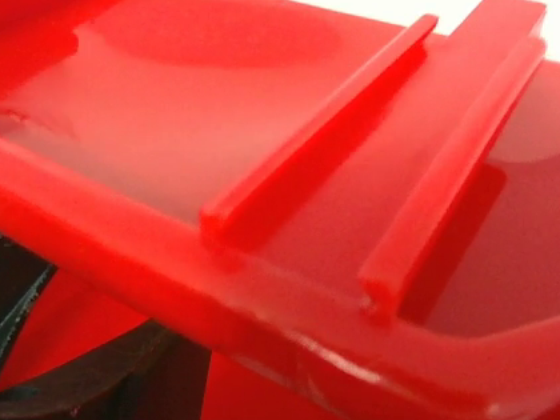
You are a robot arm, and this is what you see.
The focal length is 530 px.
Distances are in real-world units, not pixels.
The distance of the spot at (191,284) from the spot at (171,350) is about 44 mm.
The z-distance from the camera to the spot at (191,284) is 63 mm.
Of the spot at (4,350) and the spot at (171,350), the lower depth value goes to the spot at (171,350).
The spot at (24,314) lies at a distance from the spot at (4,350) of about 11 mm.
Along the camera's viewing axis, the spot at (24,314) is 151 mm out.
